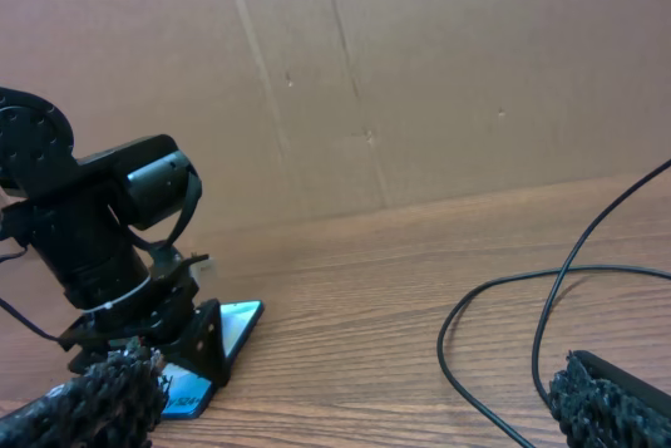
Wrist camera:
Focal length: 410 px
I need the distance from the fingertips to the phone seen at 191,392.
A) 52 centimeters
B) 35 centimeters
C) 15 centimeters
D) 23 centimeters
B
